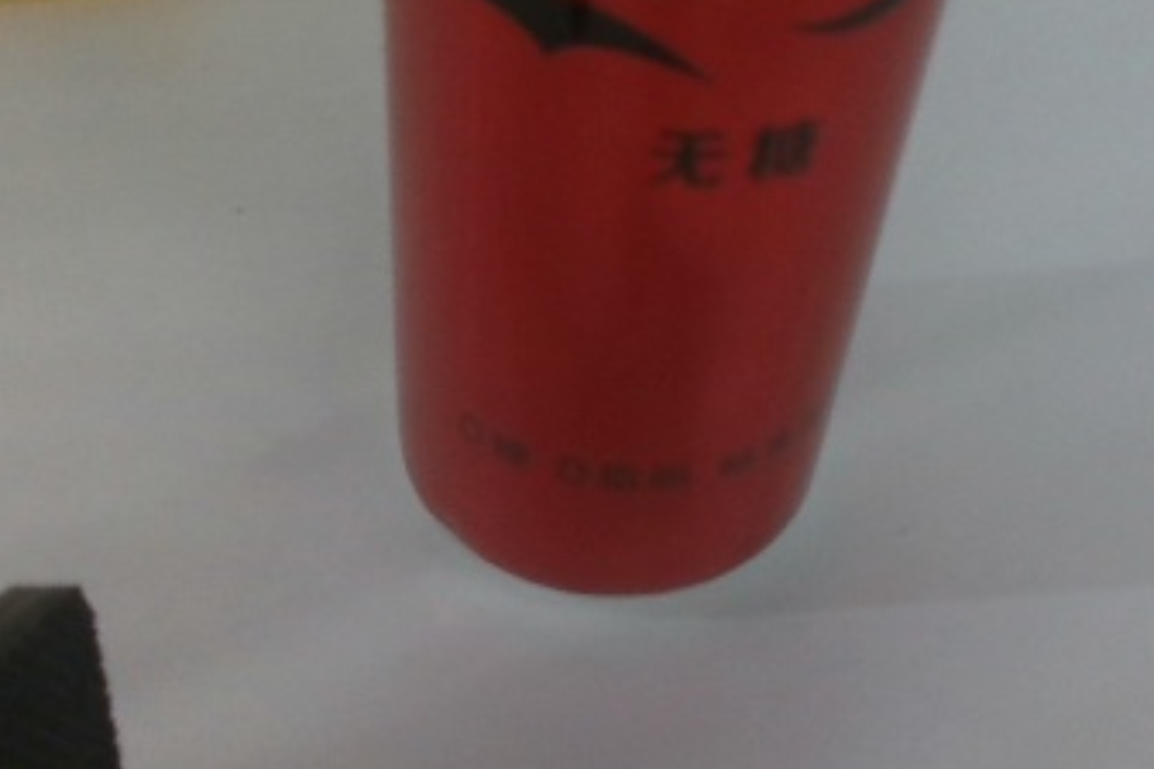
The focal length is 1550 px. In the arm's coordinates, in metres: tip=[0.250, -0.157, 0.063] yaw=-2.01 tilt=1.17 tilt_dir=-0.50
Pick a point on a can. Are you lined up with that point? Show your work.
Can: pixel (668, 121)
Where the gripper would land if lowered vertically: below the picture
Gap right in the picture ≈ -0.004 m
Gap up in the picture ≈ 0.046 m
Picture right, in the arm's axes = (cos(yaw), sin(yaw)) = (cos(-2.01), sin(-2.01)) = (-0.425, -0.905)
Picture up, in the arm's axes = (-sin(yaw), cos(yaw)) = (0.905, -0.425)
Move = gap right · picture right + gap up · picture up = -0.004 · (-0.425, -0.905) + 0.046 · (0.905, -0.425) = (0.043, -0.016) m
New position = tip + move = (0.250, -0.157) + (0.043, -0.016) = (0.293, -0.173) m
Length of the move = √(0.043² + (-0.016)²) = 0.046 m
Lined up (within 0.02 m)? 0.046 ≥ 0.02, so no
